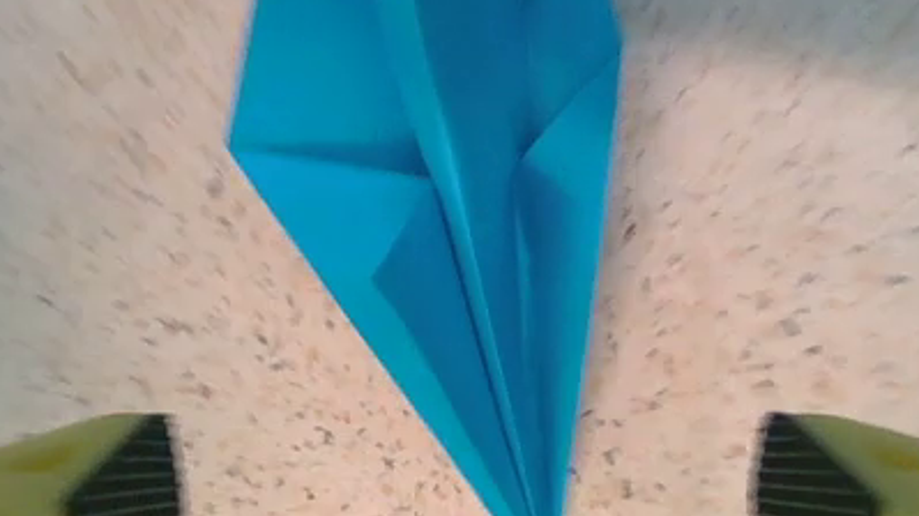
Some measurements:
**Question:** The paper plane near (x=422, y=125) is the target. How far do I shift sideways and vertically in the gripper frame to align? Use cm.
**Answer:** left by 1.0 / down by 2.3

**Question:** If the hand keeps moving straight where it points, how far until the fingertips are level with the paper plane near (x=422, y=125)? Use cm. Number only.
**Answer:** 12.5

